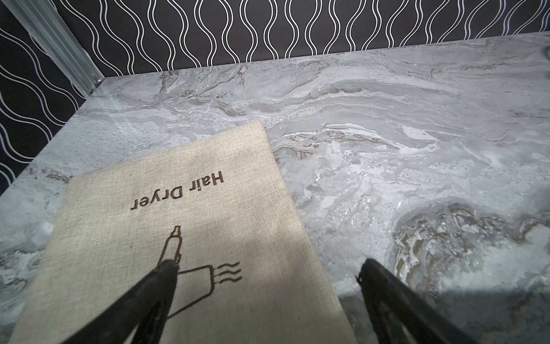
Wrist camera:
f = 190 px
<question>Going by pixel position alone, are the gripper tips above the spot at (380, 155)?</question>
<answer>No.</answer>
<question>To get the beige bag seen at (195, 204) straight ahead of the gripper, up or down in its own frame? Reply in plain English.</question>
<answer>In the gripper frame, the vertical direction toward the beige bag seen at (195, 204) is down.</answer>
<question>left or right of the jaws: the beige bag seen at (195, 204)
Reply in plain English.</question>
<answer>The side of the gripper that the beige bag is on is the left.</answer>
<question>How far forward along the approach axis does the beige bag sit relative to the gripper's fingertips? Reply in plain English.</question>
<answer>The approach-axis offset between the TCP and the beige bag is 8.5cm.</answer>
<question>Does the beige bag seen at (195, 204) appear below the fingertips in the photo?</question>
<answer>No.</answer>
